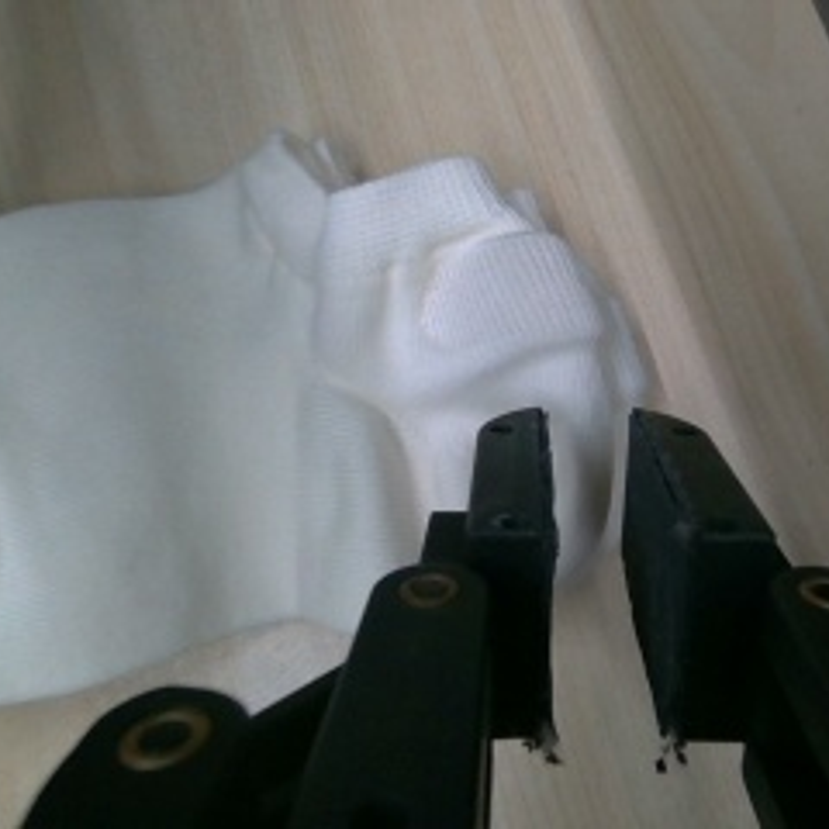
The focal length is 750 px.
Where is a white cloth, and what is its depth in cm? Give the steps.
Location: (136, 405)
Edges: (134, 200), (232, 631)
Size in pixels = sqrt((232 - 134)^2 + (631 - 200)^2) = 442 px
Actual size ≈ 8.7 cm
Depth = focal length * actual size / size in pixels = 750 * 8.7 / 442 = 14.8 cm
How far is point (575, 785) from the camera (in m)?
0.130
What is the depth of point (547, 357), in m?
0.104
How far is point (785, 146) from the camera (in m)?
0.144
